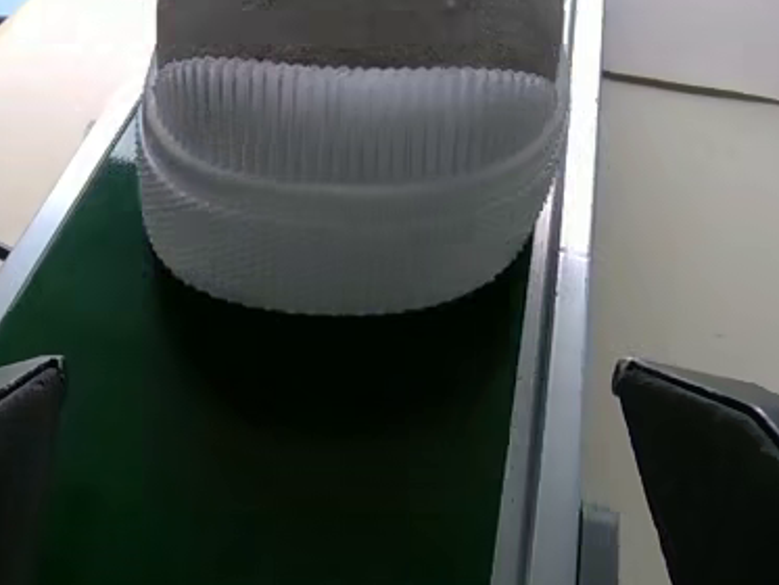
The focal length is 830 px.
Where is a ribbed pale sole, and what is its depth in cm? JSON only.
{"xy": [310, 189], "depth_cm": 11.3}
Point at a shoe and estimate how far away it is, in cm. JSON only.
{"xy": [351, 105], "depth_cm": 10.8}
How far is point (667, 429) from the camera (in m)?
0.096
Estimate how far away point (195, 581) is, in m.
0.112
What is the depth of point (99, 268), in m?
0.148
